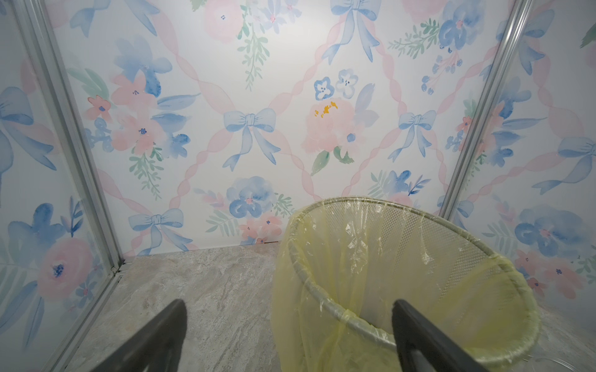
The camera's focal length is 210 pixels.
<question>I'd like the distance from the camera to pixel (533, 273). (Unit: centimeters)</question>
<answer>63.0 cm.</answer>
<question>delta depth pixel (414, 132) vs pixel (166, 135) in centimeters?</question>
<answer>17.9 cm.</answer>
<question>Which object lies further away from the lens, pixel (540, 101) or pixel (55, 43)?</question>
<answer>Pixel (540, 101).</answer>
